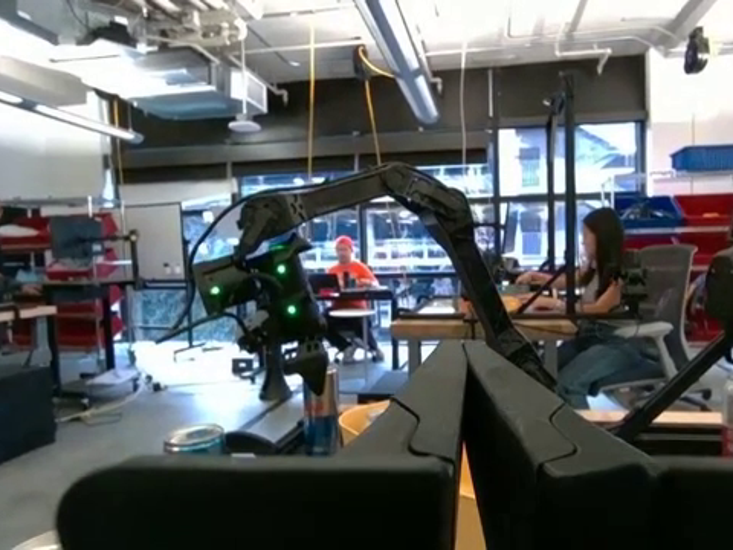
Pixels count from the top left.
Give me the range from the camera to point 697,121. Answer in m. 4.219 meters
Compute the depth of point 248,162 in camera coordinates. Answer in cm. 538.5 centimeters
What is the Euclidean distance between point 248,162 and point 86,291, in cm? 196.4 centimeters
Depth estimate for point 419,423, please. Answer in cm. 6.7 centimeters
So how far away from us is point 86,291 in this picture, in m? 4.779 meters
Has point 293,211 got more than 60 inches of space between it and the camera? nope
